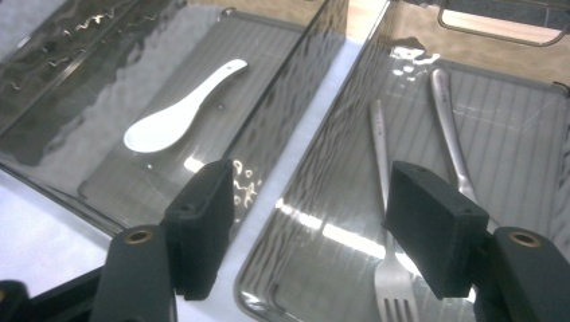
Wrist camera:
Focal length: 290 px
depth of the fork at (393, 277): 19 centimetres.
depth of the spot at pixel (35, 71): 24 centimetres.
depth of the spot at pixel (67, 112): 22 centimetres.
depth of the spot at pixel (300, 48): 20 centimetres.
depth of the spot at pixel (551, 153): 22 centimetres.
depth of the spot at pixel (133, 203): 24 centimetres.
